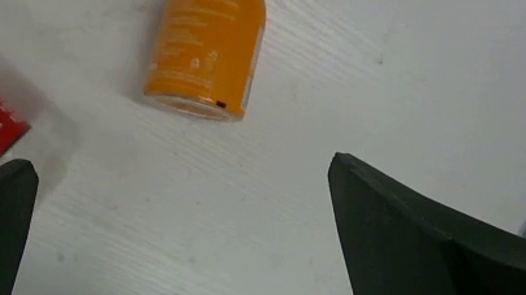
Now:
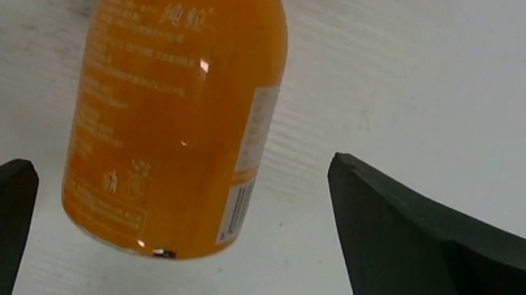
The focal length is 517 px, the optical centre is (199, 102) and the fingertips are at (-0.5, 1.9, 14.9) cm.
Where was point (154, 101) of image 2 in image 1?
[221, 22]
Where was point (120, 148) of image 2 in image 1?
[201, 46]
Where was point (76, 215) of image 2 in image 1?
[164, 87]
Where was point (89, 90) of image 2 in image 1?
[180, 22]
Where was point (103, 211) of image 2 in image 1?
[188, 79]
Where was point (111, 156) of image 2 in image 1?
[196, 50]
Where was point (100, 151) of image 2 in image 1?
[189, 49]
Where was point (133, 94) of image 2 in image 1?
[210, 19]
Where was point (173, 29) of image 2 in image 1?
out of view
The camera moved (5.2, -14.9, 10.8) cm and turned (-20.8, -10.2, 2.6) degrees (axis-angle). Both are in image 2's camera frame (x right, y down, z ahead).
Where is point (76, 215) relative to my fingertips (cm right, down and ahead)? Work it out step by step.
Same point in image 1: (164, 87)
Lens distortion: small
Corrected for the turn = (164, 87) rotated by (20.8, 10.2, -2.6) degrees = (253, -113)
Disparity in y = -113 - 215 = -328 px
Pixels from centre = -113 - 102 = -215 px
Depth = (focal length * move down - pixels from centre * move ahead) / disparity = (517 * (-14.9) - (-215) * 10.8) / (-328) = (-7703.3 - (-2322)) / (-328) = -5381.3 / (-328) = 16.4 cm
Right of the camera = (x - centre x) * depth / focal length = (76 - 199) * 16.4 / 517 = -3.9 cm
Down from the camera = (y - centre y) * depth / focal length = (215 - 102) * 16.4 / 517 = 3.6 cm
From the fingertips = (right, down, depth) - fingertips = (-3.9, 3.6, 16.4) - (-0.5, 1.9, 14.9) = (-3.4, 1.7, 1.5) cm
If I closed now, would that point be between the fingertips? no
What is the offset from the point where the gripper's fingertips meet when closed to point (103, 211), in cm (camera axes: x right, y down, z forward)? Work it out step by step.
Same point in image 1: (188, 79)
Lens distortion: small
Corrected for the turn = (188, 79) rotated by (20.8, 10.2, -2.6) degrees = (279, -125)
Disparity in y = -125 - 211 = -336 px
Pixels from centre = -125 - 102 = -227 px
Depth = (focal length * move down - pixels from centre * move ahead) / disparity = (517 * (-14.9) - (-227) * 10.8) / (-336) = (-7703.3 - (-2451.6)) / (-336) = -5251.7 / (-336) = 15.6 cm
Right of the camera = (x - centre x) * depth / focal length = (103 - 199) * 15.6 / 517 = -2.9 cm
Down from the camera = (y - centre y) * depth / focal length = (211 - 102) * 15.6 / 517 = 3.3 cm
From the fingertips = (right, down, depth) - fingertips = (-2.9, 3.3, 15.6) - (-0.5, 1.9, 14.9) = (-2.4, 1.4, 0.7) cm
If I closed now, would that point be between the fingertips? maybe
